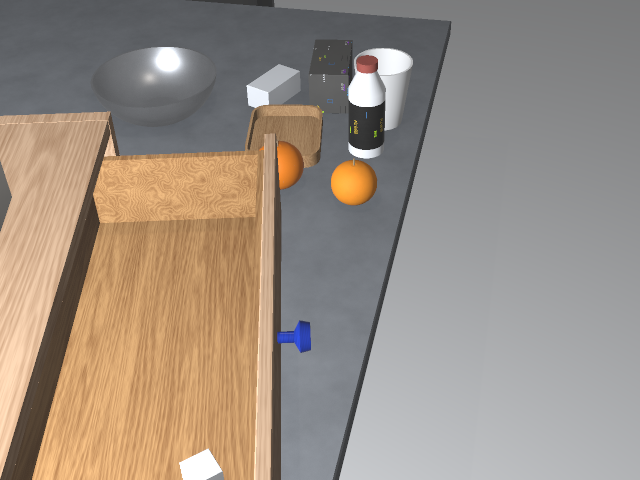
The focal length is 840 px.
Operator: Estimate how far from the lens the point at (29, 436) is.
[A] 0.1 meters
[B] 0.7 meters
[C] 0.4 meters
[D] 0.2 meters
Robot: [B]
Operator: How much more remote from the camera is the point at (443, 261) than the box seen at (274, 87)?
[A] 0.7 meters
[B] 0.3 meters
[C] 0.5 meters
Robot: [A]
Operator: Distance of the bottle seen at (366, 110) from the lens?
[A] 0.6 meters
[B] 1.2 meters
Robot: [B]
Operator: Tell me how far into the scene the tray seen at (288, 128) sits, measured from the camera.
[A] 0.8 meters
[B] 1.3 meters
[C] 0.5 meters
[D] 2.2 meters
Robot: [B]
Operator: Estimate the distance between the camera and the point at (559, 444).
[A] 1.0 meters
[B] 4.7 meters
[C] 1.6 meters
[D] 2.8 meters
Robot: [C]
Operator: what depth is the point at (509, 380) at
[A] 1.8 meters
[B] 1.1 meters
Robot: [A]
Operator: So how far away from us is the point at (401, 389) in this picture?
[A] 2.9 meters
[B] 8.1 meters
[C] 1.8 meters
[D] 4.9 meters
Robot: [C]
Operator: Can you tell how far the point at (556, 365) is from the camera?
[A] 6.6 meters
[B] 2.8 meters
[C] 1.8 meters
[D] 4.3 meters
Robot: [C]
